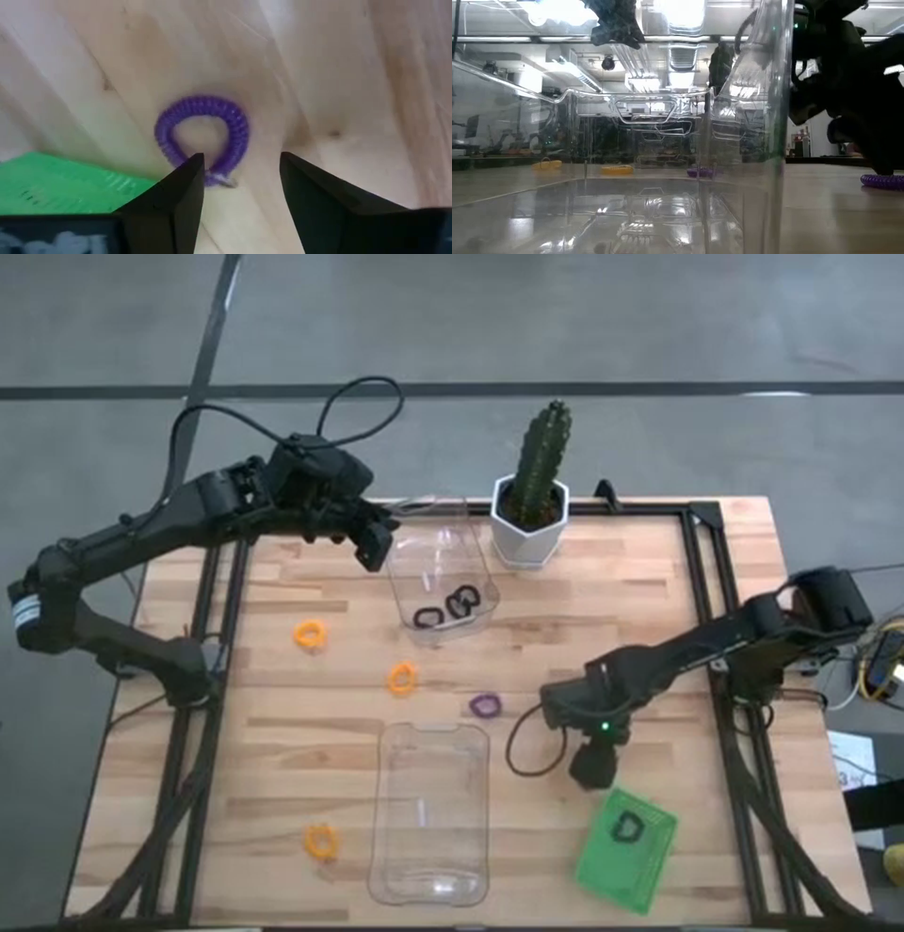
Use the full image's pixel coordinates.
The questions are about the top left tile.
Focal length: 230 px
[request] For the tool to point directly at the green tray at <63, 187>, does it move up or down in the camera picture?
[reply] Down
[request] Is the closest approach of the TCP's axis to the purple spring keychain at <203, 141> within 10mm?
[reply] Nope
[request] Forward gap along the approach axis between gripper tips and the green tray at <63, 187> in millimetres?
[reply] Roughly 25mm
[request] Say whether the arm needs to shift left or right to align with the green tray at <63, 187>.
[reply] Left
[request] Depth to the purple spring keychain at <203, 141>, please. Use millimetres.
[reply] Roughly 126mm
